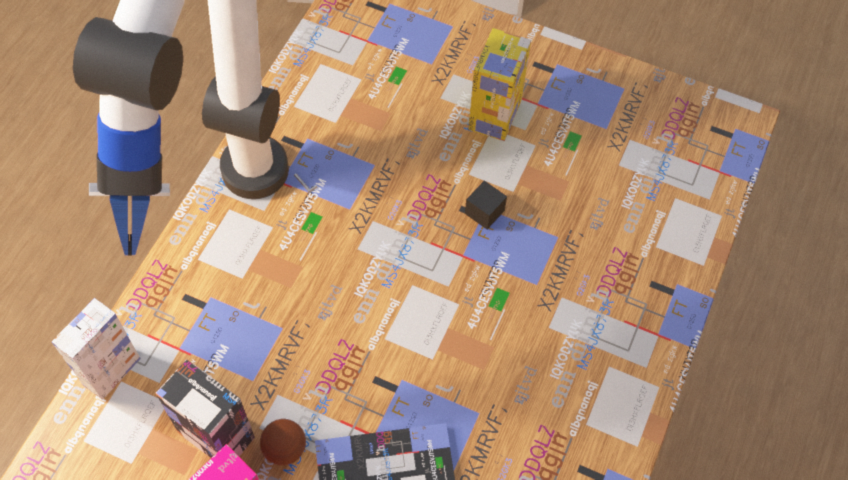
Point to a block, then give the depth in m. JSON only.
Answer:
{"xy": [485, 204], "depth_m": 1.733}

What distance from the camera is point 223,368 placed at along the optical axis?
1.64m

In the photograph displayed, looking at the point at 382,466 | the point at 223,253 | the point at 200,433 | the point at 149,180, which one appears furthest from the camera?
the point at 223,253

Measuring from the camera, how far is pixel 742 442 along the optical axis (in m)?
2.42

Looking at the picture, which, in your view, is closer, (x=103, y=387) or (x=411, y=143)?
(x=103, y=387)

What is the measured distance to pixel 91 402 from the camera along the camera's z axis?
5.279 ft

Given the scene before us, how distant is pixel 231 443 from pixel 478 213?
1.775 feet

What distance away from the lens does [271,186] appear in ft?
5.79

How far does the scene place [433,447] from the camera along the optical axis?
157.3 centimetres

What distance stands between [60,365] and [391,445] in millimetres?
1207

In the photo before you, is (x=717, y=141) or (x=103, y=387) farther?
(x=717, y=141)

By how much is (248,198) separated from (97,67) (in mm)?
607

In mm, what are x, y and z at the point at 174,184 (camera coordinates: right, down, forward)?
(-635, -141, 2724)

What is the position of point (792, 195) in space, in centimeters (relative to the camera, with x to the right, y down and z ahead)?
(94.3, -11.4, 274.1)

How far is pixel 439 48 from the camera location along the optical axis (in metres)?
1.95

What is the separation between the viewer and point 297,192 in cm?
179.3

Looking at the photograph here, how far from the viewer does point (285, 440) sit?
4.984 feet

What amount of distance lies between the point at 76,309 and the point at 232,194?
0.95 meters
